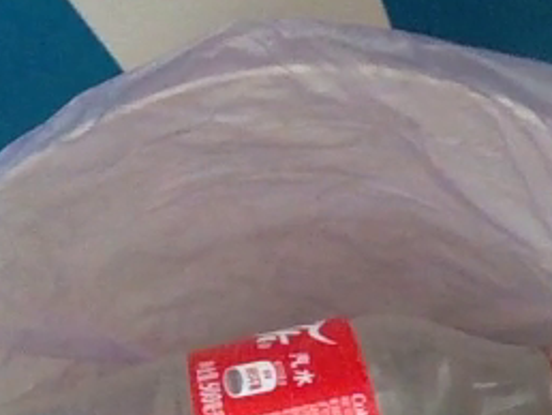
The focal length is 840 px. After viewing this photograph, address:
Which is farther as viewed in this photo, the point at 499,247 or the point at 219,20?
the point at 219,20

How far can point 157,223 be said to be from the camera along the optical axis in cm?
29.3

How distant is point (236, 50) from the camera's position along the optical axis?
245 mm

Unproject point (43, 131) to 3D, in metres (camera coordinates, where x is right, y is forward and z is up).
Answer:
(-0.069, 0.263, 0.022)

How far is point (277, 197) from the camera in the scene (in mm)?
290

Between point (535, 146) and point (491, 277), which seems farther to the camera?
point (491, 277)

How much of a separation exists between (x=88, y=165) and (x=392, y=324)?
107 mm

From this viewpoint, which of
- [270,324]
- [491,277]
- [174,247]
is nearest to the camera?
[491,277]

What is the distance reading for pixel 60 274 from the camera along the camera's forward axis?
0.287 metres

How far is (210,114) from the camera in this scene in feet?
0.851

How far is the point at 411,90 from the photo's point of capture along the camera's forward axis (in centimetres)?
22.6

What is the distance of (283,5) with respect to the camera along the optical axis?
14.70 inches

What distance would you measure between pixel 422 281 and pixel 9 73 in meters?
0.217

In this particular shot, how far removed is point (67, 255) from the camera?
285 millimetres

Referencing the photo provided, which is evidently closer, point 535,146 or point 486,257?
point 535,146

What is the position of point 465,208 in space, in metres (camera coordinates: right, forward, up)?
(0.058, 0.255, 0.000)

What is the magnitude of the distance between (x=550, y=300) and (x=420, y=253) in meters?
0.055

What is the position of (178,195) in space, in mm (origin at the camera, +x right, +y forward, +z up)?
(-32, 287, 3)

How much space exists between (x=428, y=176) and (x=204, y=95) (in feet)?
0.232

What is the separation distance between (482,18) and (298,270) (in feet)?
0.493

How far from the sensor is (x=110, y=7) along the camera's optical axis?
0.374 metres

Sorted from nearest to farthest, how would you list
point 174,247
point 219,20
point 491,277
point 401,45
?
1. point 401,45
2. point 491,277
3. point 174,247
4. point 219,20

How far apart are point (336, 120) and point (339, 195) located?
0.039 meters
